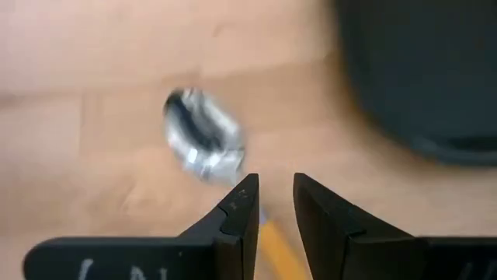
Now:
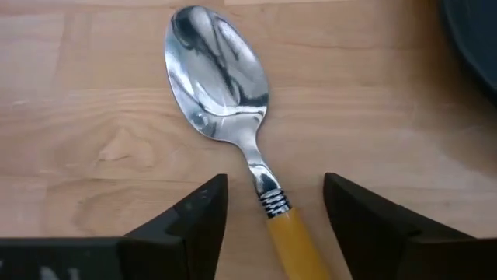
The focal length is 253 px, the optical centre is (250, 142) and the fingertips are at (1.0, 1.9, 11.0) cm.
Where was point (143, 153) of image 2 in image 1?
[157, 199]
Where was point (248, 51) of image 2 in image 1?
[223, 115]
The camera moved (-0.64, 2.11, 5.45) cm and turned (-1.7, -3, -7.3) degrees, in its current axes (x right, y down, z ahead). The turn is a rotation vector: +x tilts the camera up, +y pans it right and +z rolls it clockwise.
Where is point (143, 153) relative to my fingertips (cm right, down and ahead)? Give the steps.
Match in image 1: (157, 199)
Lens distortion: small
Without the rotation = (157, 199) rotated by (1.7, 3, 7.3) degrees = (166, 179)
Parallax in y = 179 - 153 = 26 px
Pixels from centre = 179 - 142 = 37 px
Depth = (focal length * move down - pixels from centre * move ahead) / parallax = (253 * 2.11 - 37 * 5.45) / 26 = (533.83 - 201.65) / 26 = 332.18 / 26 = 12.8 cm
Right of the camera = (x - centre x) * depth / focal length = (143 - 250) * 12.8 / 253 = -5.4 cm
Down from the camera = (y - centre y) * depth / focal length = (153 - 142) * 12.8 / 253 = 0.6 cm
Offset = (right, down, depth) - fingertips = (-5.4, 0.6, 12.8) - (1.0, 1.9, 11.0) = (-6.4, -1.3, 1.8) cm
Between the fingers? no
